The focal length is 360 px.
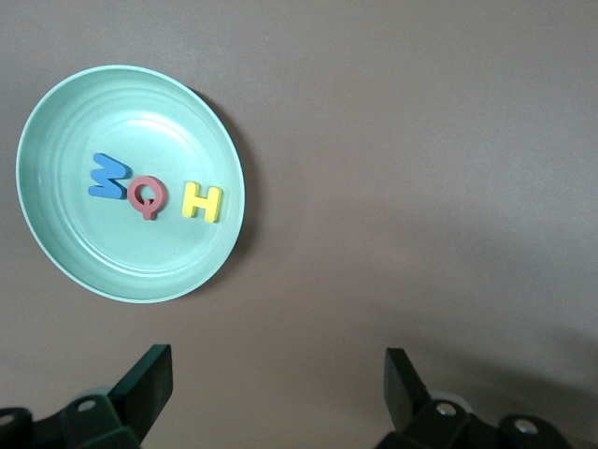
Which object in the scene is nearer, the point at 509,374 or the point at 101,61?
the point at 101,61

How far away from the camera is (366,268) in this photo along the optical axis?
1.085ft

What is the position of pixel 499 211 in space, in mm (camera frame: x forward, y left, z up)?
(311, -171, 14)

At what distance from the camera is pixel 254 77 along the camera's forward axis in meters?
0.302

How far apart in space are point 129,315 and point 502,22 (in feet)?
1.374

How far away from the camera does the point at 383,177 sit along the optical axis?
1.023 ft

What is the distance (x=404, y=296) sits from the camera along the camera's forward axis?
13.14 inches

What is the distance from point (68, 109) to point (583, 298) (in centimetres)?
48.2

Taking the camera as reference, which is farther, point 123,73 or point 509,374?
point 509,374

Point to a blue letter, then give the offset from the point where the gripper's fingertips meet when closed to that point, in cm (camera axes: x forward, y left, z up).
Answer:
[107,177], offset (15.3, 16.1, 10.7)

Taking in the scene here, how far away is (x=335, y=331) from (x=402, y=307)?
0.218 ft

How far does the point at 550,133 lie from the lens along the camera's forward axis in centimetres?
29.5

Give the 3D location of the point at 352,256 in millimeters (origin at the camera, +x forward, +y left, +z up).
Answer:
(329, -46, -26)

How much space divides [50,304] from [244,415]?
227 millimetres

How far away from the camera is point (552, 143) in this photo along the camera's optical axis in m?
0.296

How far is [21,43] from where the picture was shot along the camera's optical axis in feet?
1.019

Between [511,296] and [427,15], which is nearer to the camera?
[427,15]

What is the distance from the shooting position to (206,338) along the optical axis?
358mm
